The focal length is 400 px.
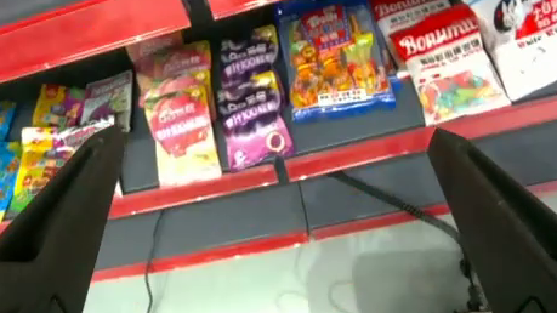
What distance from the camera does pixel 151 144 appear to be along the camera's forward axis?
0.707m

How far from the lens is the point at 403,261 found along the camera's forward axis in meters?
1.056

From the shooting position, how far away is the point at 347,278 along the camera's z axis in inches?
41.69

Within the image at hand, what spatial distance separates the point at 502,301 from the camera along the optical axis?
3.68 inches

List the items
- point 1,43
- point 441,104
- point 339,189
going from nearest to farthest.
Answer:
point 1,43
point 441,104
point 339,189

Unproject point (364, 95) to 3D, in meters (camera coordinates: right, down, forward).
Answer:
(0.133, -0.095, 0.633)

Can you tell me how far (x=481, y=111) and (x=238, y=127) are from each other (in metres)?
0.378

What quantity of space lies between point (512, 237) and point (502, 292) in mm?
14

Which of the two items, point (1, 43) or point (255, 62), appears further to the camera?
point (255, 62)

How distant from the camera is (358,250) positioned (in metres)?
1.075

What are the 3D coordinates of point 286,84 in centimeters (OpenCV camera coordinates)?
(1.3, -12.2, 68.1)

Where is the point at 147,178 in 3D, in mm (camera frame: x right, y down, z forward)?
(-232, 41, 688)

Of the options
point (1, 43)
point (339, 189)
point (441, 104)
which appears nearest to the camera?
point (1, 43)

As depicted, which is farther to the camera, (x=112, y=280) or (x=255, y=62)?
(x=112, y=280)

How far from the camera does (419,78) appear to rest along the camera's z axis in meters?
0.636

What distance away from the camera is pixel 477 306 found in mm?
969

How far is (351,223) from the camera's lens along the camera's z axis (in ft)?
3.323

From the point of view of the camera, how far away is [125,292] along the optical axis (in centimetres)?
110.6

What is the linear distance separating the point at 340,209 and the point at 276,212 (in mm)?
164

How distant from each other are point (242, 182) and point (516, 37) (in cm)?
47.6

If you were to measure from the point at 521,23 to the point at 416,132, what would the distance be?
221 millimetres

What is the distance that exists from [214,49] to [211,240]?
0.521m

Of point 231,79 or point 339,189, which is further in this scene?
point 339,189
